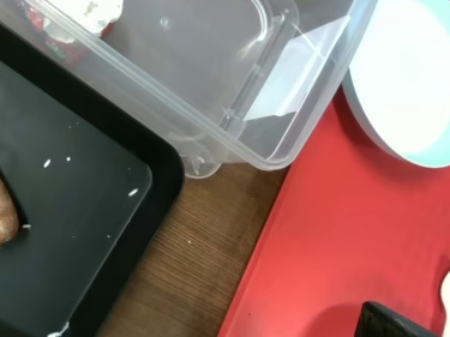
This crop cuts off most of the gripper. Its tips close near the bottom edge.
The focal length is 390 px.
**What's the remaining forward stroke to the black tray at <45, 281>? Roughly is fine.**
14 cm

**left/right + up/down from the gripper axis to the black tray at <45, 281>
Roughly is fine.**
9 cm to the left / 11 cm down

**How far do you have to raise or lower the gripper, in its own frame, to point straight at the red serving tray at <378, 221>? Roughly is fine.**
13 cm down

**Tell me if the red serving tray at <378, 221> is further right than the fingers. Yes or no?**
Yes

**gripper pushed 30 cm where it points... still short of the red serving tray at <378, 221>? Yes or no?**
No

